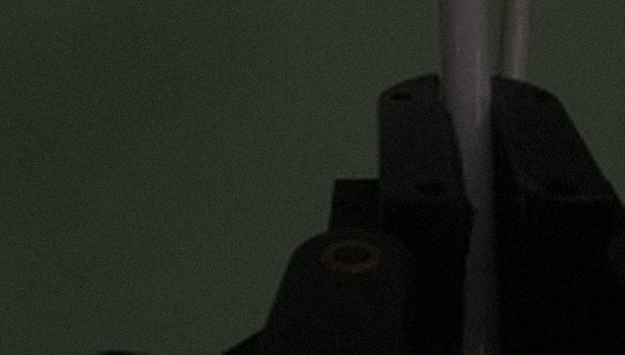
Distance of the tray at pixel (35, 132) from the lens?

180 mm

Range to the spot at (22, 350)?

167 mm

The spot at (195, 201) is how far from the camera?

189 mm

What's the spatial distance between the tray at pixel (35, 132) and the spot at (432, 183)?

126 mm

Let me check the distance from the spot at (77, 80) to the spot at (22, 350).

63 mm

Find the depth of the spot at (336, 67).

215 mm

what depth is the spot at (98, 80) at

189 mm

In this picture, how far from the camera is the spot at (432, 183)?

81 mm

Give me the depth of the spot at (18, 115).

180 mm

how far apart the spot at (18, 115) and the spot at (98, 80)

20 mm

